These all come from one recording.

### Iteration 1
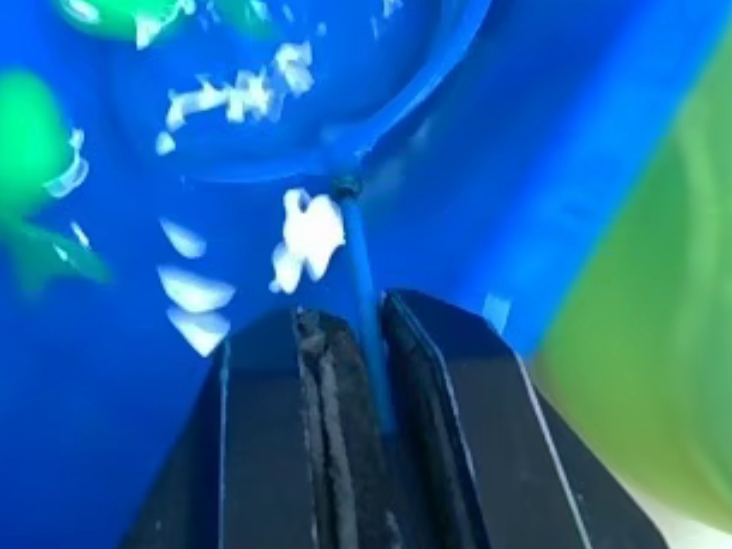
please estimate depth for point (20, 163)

approximately 153 mm

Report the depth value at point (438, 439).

approximately 70 mm

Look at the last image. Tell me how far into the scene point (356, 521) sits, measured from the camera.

approximately 65 mm

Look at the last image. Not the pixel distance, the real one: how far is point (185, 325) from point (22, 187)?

approximately 36 mm


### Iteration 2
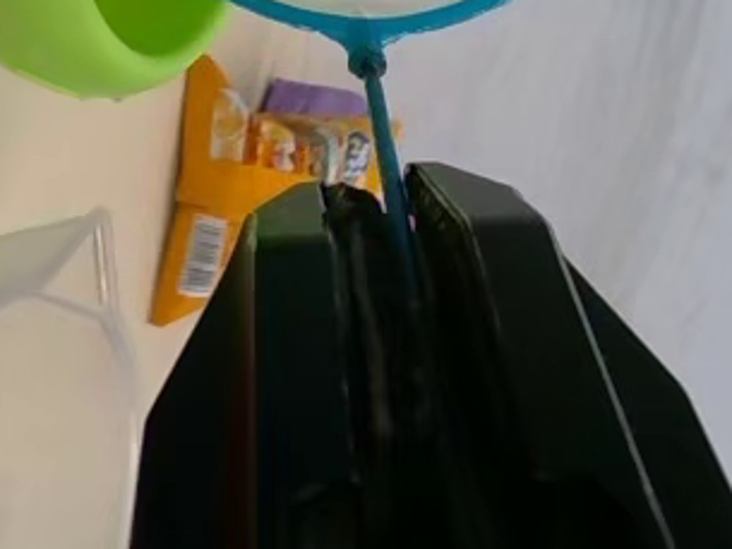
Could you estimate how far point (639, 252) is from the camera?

approximately 711 mm

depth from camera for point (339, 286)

approximately 71 mm

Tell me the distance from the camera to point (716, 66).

approximately 673 mm

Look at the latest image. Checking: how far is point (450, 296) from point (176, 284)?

approximately 336 mm

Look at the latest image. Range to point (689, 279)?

approximately 712 mm

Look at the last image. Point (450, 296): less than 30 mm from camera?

no

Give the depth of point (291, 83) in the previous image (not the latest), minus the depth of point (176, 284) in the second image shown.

-231 mm

